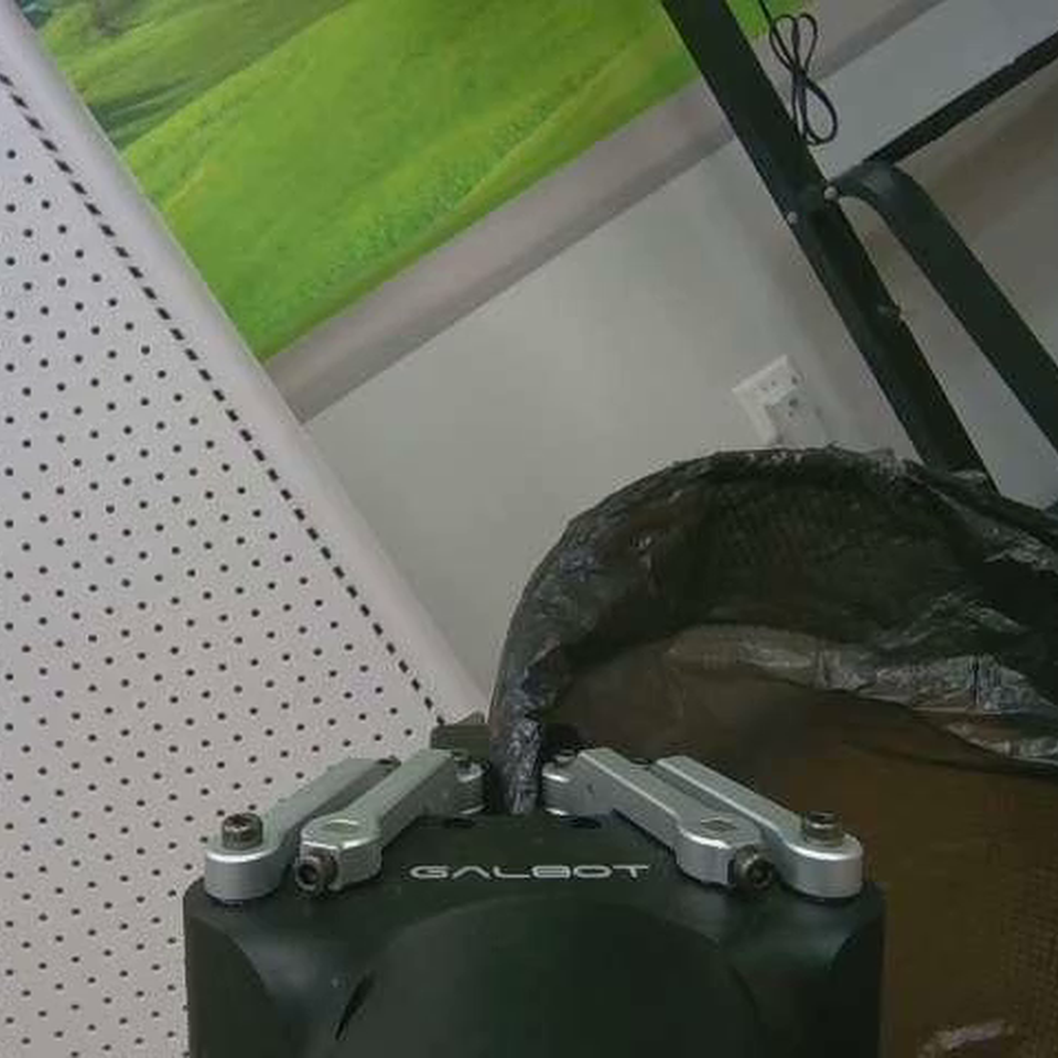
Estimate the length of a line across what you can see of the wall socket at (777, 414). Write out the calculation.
True size ~ 7.3 cm
Opposite edges: (754, 427), (810, 397)
Size in pixels = sqrt((810 - 754)**2 + (427 - 397)**2) = 64 px
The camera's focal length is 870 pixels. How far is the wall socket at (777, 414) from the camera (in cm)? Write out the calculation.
Depth = focal length * true size / size in pixels = 870 * 7.3 / 64 = 99.2 cm
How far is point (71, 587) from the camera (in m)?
0.495
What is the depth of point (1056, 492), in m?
1.121
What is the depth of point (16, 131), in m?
0.473
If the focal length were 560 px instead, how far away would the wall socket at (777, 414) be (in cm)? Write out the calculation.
Depth = focal length * true size / size in pixels = 560 * 7.3 / 64 = 63.9 cm
